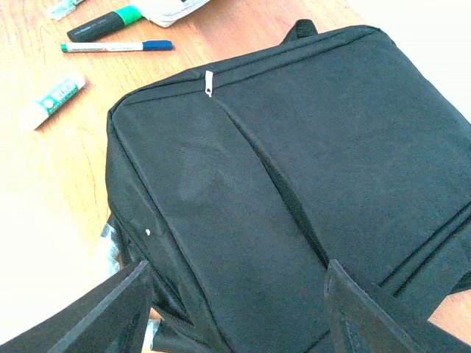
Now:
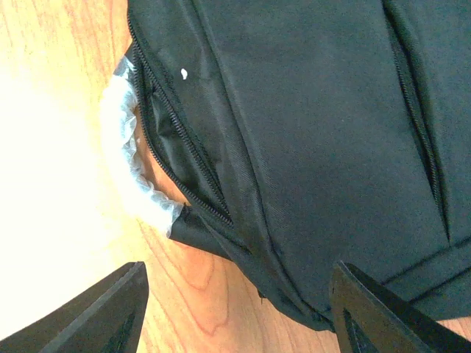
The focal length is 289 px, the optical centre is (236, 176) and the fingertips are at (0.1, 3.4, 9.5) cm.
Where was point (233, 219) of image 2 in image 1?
[194, 323]
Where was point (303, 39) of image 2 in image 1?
[218, 195]
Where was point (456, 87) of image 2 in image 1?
[321, 201]
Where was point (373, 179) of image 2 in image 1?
[283, 273]
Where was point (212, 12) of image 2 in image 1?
[158, 194]
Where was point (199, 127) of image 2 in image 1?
[162, 264]
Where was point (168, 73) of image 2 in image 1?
[138, 232]
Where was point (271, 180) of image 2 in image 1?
[214, 290]
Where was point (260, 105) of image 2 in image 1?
[198, 245]
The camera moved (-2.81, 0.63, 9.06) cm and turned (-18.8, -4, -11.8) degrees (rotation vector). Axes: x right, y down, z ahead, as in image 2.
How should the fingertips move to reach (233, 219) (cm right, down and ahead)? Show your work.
In image 1: (194, 323)
Lens distortion: small
Without the rotation = (194, 323) rotated by (18.8, 4, 11.8) degrees = (201, 209)
Disparity in x = 201 − 233 = -32 px
Pixels from centre = 201 − 236 = -35 px
Depth = (focal length × move right − pixels from centre × move ahead) ÷ disparity = (289 × (-2.81) − (-35) × 9.06) ÷ (-32) = (-812.09 − (-317.1)) ÷ (-32) = -494.99 ÷ (-32) = 15.5 cm
Right of the camera = (x − centre x) × depth ÷ focal length = (233 − 236) × 15.5 ÷ 289 = -0.2 cm
Down from the camera = (y − centre y) × depth ÷ focal length = (219 − 176) × 15.5 ÷ 289 = 2.3 cm
From the fingertips = (right, down, depth) − fingertips = (-0.2, 2.3, 15.5) − (0.1, 3.4, 9.5) = (-0.3, -1.1, 6.0) cm
Between the fingers? no
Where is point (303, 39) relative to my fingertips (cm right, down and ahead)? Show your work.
In image 1: (218, 195)
Lens distortion: small
Without the rotation = (218, 195) rotated by (18.8, 4, 11.8) degrees = (244, 97)
Disparity in x = 244 − 303 = -59 px
Pixels from centre = 244 − 236 = 8 px
Depth = (focal length × move right − pixels from centre × move ahead) ÷ disparity = (289 × (-2.81) − 8 × 9.06) ÷ (-59) = (-812.09 − 72.48) ÷ (-59) = -884.57 ÷ (-59) = 15.0 cm
Right of the camera = (x − centre x) × depth ÷ focal length = (303 − 236) × 15.0 ÷ 289 = 3.5 cm
Down from the camera = (y − centre y) × depth ÷ focal length = (39 − 176) × 15.0 ÷ 289 = -7.1 cm
From the fingertips = (right, down, depth) − fingertips = (3.5, -7.1, 15.0) − (0.1, 3.4, 9.5) = (3.4, -10.5, 5.5) cm
Between the fingers? no
